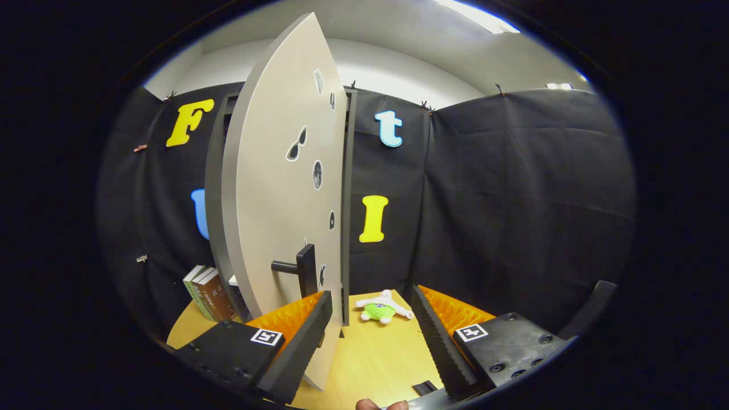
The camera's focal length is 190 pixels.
* **the surface at <471, 253> observed depth:** 86.5 centimetres
* **the surface at <488, 220> observed depth:** 78.6 centimetres
* **the surface at <504, 299> observed depth:** 63.5 centimetres
* **the surface at <394, 127> observed depth:** 101.4 centimetres
